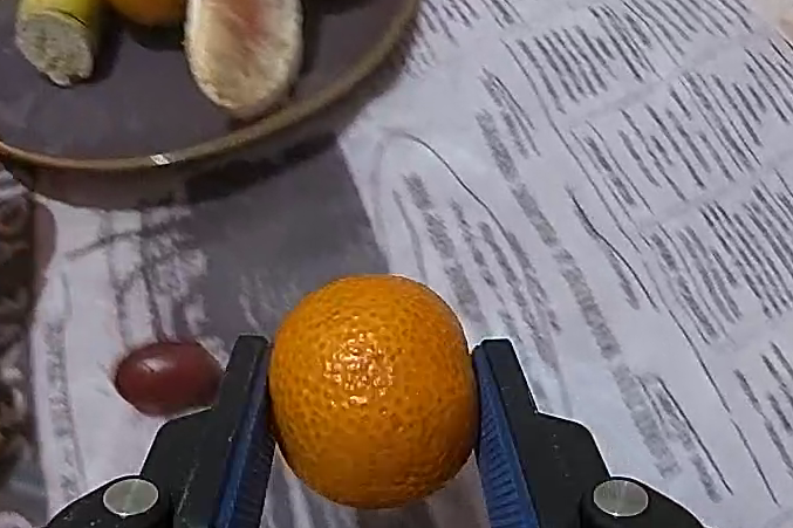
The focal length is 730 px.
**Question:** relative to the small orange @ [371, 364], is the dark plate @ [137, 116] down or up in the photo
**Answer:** up

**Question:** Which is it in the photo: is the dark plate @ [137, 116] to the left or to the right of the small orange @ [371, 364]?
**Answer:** left

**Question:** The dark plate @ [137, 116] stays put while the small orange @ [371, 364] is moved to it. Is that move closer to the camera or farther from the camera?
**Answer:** farther

